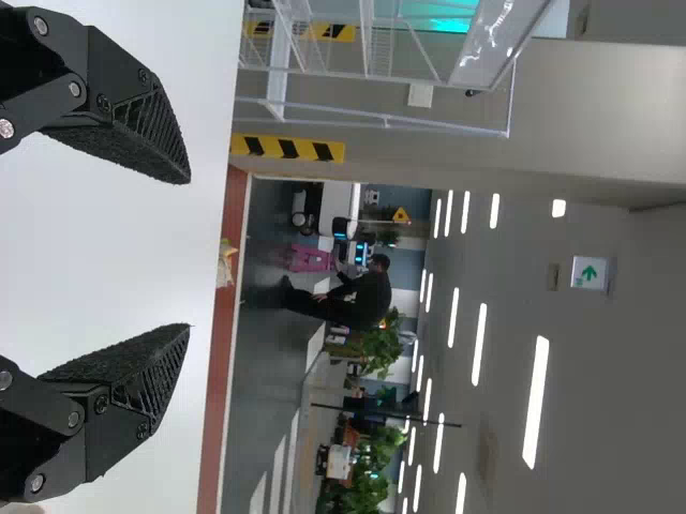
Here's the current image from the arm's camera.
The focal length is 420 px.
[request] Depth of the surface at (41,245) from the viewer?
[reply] about 1.0 feet
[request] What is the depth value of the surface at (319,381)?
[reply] about 25.2 feet
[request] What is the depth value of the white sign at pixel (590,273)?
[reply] about 9.8 feet
